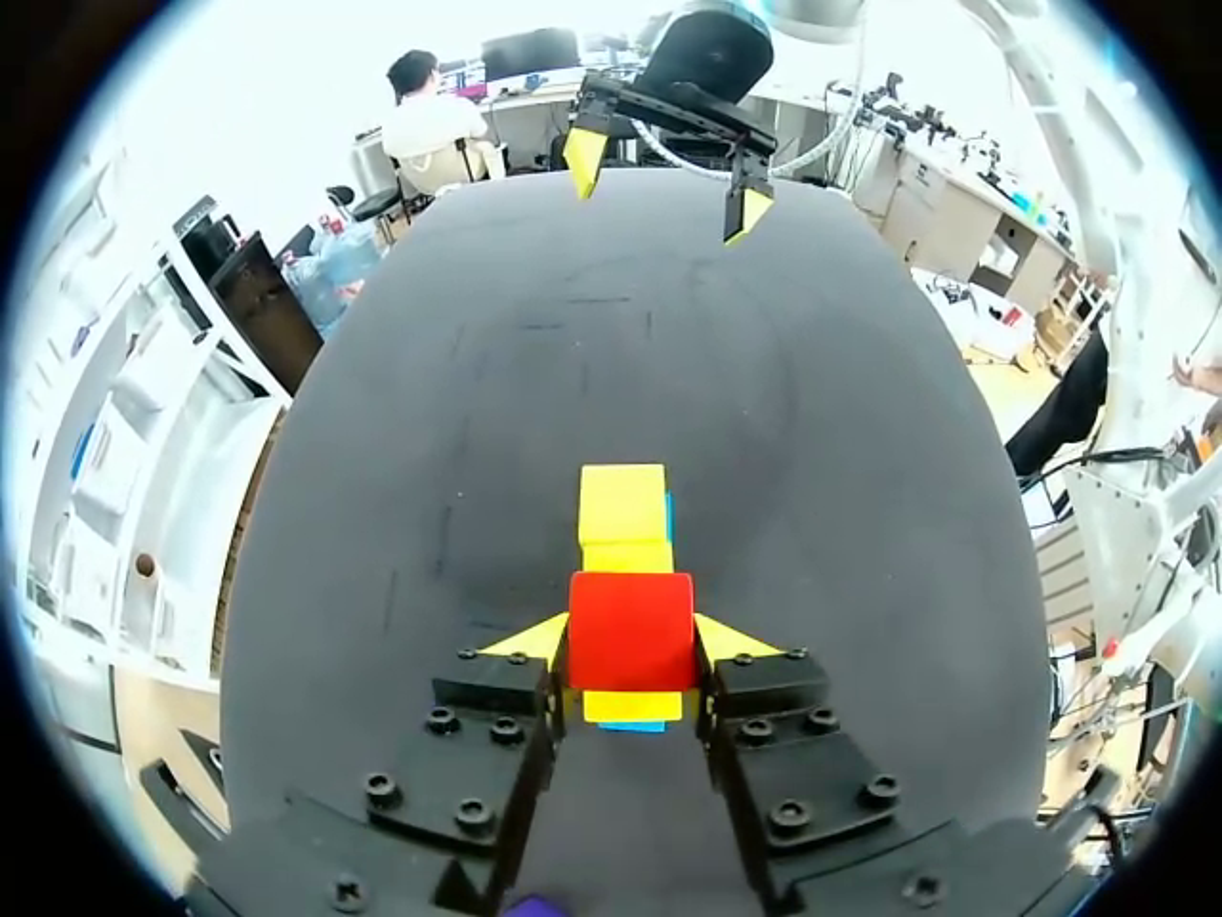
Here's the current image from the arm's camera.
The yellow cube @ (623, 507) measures 1.2 in across.
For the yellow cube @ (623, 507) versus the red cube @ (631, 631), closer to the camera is the red cube.
